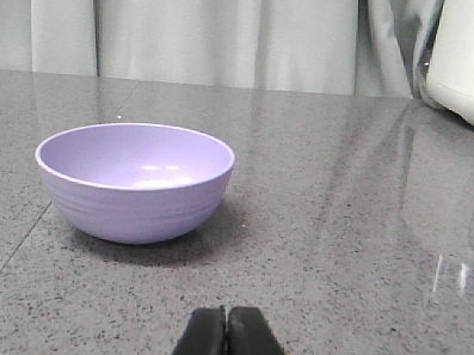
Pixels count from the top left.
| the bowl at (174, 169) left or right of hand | left |
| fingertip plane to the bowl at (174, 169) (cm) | 33.4 |
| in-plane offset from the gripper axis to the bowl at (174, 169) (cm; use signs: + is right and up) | (-3.7, -6.8) |
